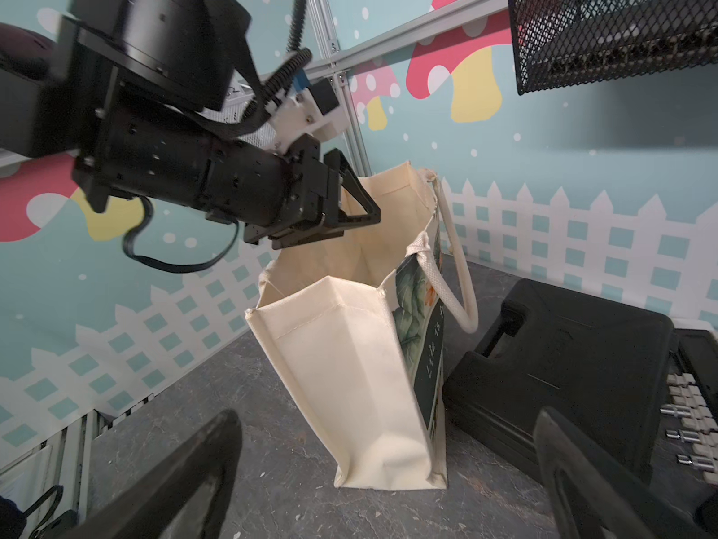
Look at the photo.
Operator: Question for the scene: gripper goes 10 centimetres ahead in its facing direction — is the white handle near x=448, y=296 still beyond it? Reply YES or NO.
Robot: YES.
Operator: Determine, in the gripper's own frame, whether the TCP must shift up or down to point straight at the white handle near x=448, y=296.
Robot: Down.
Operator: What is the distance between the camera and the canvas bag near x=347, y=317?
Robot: 26.0 centimetres.
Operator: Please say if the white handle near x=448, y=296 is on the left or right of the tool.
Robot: Right.
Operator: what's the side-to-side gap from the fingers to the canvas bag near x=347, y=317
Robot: 3.8 centimetres left.
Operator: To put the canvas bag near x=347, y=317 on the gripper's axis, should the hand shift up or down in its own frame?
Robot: Down.
